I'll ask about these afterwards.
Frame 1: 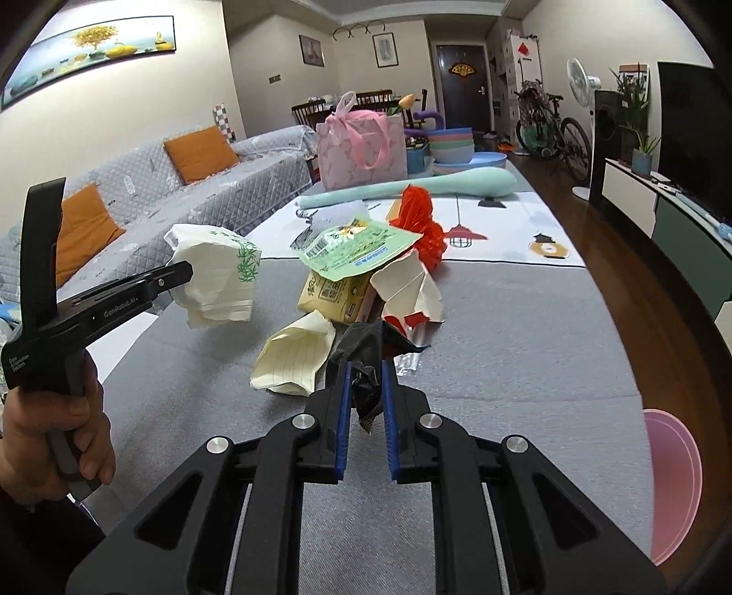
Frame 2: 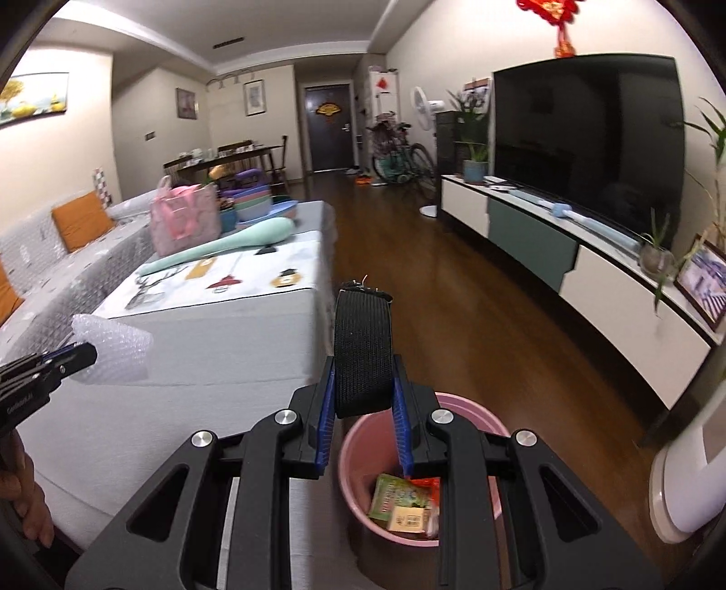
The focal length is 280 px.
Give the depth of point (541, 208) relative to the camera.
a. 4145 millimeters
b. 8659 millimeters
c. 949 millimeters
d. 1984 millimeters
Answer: c
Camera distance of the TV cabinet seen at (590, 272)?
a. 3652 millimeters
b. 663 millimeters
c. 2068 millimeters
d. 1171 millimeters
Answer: b
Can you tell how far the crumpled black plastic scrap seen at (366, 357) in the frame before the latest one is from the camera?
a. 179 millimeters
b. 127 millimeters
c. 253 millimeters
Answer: b
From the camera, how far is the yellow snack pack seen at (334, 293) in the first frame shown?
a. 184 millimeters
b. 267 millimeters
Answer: b
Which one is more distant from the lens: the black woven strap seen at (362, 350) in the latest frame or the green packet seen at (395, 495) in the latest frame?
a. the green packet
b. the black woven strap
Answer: a
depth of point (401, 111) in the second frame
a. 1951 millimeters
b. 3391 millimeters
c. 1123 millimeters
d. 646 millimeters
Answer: b
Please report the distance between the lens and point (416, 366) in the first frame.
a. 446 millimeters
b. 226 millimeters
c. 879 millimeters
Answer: b
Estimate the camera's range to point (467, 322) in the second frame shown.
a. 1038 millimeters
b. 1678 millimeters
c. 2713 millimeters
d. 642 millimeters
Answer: a
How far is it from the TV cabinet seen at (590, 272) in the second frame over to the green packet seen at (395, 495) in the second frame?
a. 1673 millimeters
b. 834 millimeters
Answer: b
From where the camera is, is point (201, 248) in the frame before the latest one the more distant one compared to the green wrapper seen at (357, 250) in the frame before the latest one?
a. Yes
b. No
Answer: b
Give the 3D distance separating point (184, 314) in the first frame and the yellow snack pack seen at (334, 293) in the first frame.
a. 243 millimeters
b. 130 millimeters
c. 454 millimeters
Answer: a
